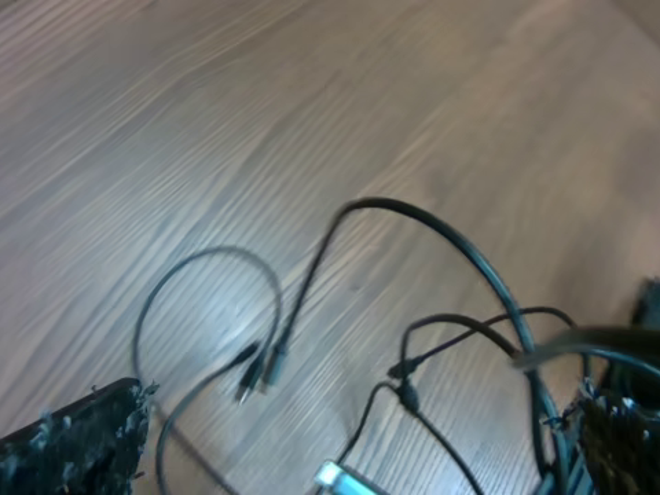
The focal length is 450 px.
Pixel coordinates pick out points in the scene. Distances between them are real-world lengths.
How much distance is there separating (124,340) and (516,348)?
40.5 cm

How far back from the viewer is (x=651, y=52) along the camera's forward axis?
707mm

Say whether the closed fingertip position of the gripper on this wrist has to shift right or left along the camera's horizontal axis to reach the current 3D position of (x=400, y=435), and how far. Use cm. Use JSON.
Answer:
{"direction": "right", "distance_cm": 6.4}

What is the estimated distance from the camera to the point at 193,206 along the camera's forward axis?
0.453m

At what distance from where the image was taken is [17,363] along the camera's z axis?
1.262 feet

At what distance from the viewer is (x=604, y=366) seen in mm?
519

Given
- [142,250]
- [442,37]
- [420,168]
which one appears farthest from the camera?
[442,37]

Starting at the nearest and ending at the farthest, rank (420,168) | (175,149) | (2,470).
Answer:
1. (2,470)
2. (175,149)
3. (420,168)

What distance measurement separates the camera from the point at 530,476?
0.463m

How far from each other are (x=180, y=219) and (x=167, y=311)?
3.53 inches

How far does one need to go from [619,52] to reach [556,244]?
0.387 metres

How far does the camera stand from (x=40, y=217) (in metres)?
0.418

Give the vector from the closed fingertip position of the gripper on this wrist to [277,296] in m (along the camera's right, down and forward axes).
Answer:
(-0.059, 0.014, 0.354)

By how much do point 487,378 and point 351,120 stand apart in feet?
1.093

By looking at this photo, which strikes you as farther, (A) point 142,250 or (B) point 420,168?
(B) point 420,168

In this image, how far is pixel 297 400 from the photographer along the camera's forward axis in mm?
428

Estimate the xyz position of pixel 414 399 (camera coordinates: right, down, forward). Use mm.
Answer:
(88, 157, 455)

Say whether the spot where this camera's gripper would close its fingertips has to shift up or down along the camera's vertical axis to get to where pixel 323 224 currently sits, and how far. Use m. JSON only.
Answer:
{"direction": "up", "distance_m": 0.058}

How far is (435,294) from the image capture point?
0.492 m

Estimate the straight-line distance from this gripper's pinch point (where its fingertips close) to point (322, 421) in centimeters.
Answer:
35.9

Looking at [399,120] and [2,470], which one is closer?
[2,470]

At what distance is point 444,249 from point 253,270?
217 millimetres

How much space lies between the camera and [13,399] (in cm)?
37.7

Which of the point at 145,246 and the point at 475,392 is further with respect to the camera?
the point at 475,392

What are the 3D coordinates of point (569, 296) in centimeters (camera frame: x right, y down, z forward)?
(30.2, 6.1, 53.6)

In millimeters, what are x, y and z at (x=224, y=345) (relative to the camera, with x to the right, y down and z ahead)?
(-97, 91, 425)

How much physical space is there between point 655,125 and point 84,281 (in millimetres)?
806
